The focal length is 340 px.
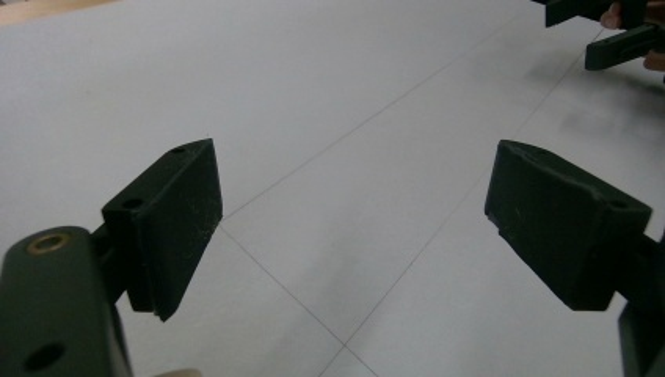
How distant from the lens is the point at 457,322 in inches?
6.57

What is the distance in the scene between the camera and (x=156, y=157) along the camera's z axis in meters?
0.216

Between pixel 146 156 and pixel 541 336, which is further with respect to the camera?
pixel 146 156

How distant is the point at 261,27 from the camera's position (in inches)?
13.78

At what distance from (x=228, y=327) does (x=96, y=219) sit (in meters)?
0.097

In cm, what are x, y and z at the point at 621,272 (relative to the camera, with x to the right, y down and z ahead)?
(5.9, 1.7, 6.9)

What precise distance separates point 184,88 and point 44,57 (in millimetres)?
122

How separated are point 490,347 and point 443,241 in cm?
6.0

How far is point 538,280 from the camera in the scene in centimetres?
18.9

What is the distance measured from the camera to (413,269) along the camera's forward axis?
0.604 feet

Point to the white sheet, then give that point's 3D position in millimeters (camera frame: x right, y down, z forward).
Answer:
[330,118], at (-2, -54, 263)

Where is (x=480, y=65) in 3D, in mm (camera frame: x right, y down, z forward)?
(154, -128, 352)

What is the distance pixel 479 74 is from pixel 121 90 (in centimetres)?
32.1

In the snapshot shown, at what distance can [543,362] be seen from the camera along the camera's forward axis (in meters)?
0.160

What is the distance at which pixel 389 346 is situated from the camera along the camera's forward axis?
0.155 m

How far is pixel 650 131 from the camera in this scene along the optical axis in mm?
306

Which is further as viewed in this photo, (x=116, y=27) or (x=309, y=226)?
(x=116, y=27)

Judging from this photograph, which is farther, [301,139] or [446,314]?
[301,139]
